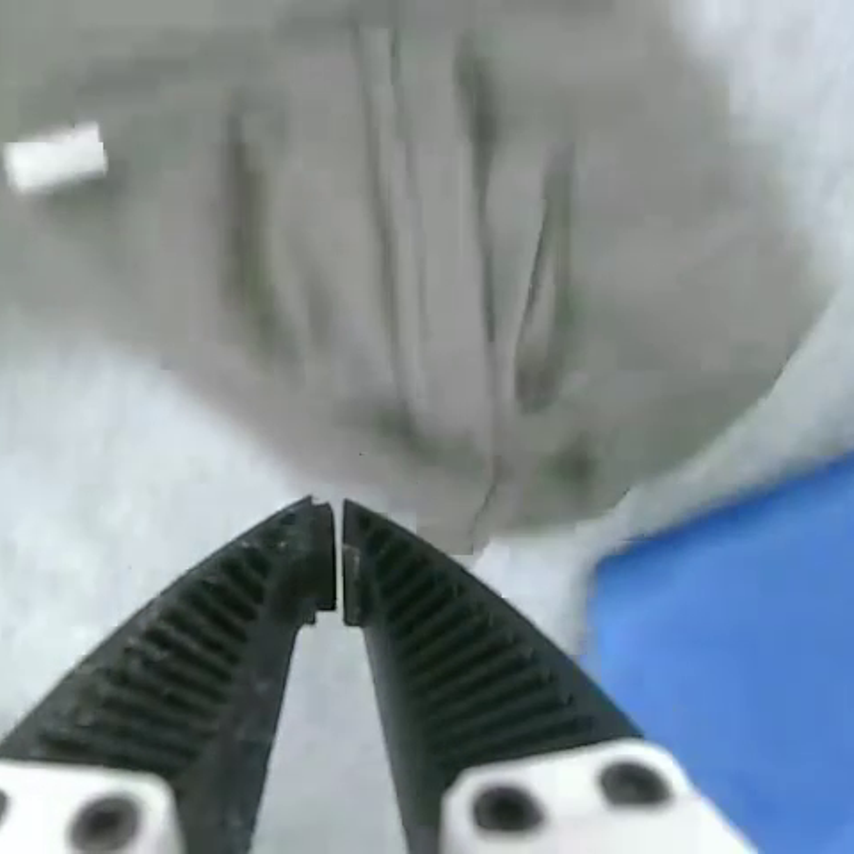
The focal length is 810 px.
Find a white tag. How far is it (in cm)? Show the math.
Pixel: (54, 155)
Endpoints: (5, 174), (103, 148)
Size in pixels = √((103 - 5)² + (174 - 148)²) = 101 px
Physical size ≈ 2.3 cm
Depth = focal length · physical size / size in pixels = 810 · 2.3 / 101 = 18.4 cm
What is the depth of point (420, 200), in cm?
17.8
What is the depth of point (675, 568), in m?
0.20
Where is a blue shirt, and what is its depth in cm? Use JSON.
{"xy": [780, 588], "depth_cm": 19.9}
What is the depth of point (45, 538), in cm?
21.4
